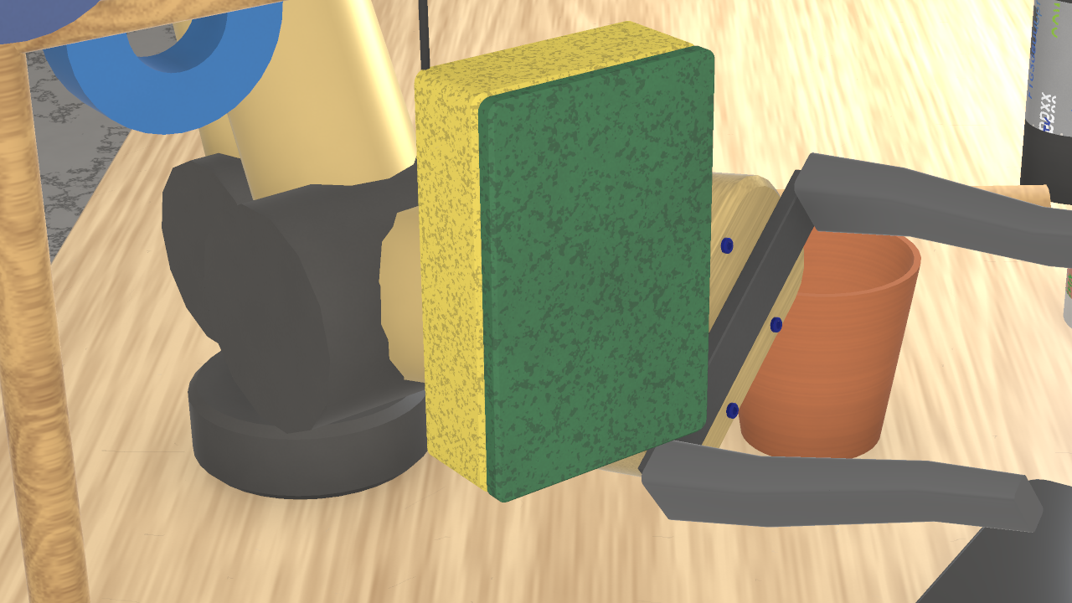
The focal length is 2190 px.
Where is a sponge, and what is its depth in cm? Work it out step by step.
Position in the image: (564, 253)
Edge pixels: (563, 36), (579, 475)
Apparent size = √((579 − 563)² + (475 − 36)²) = 439 px
Physical size ≈ 11.2 cm
Depth = focal length × physical size / apparent size = 2190 × 11.2 / 439 = 55.9 cm
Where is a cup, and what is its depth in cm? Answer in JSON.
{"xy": [834, 349], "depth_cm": 92.2}
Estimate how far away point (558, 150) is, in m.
0.521
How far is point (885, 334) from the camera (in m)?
0.929
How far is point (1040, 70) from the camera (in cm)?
120.4
